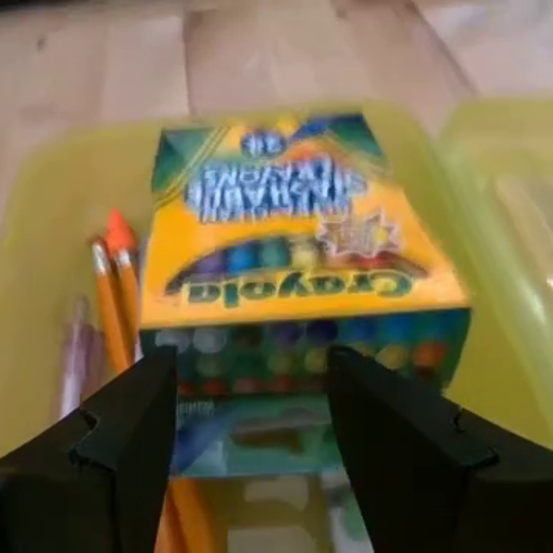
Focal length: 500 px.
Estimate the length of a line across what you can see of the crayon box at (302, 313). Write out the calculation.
True span ≈ 10.2 cm
Endpoints: (285, 117), (317, 469)
Apparent span = sqrt((317 - 285)^2 + (469 - 117)^2) = 353 px
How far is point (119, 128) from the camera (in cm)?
23.2
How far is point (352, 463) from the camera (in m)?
0.092
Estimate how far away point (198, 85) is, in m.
0.247
